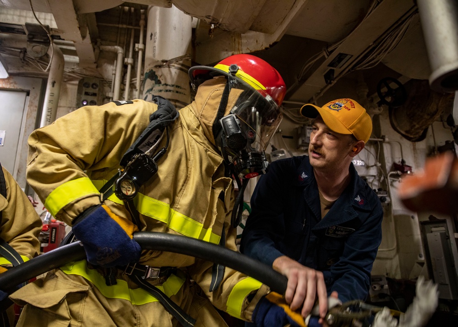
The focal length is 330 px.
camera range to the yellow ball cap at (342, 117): 1.324 m
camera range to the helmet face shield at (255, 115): 1.068 m
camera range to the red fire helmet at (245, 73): 1.100 m
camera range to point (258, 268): 0.863 m
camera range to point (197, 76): 1.197 m
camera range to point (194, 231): 0.947 m
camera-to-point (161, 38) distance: 1.869 m
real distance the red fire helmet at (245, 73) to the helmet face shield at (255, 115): 0.147 m
